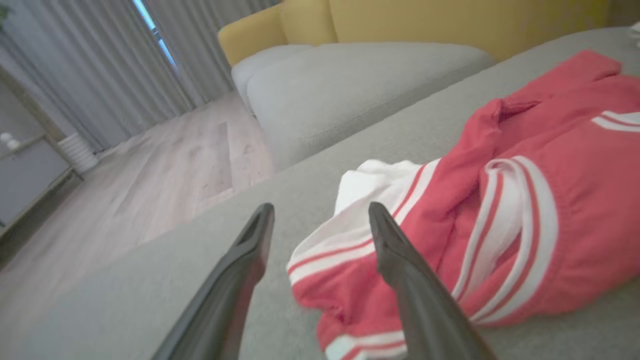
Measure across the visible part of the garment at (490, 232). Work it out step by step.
True size ≈ 11.0 cm
Edge pixels: (448, 154), (535, 314)
Apparent size = √((535 − 448)² + (314 − 154)²) = 182 px
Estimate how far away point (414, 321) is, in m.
0.07
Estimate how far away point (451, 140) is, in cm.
25.1
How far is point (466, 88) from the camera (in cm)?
35.4
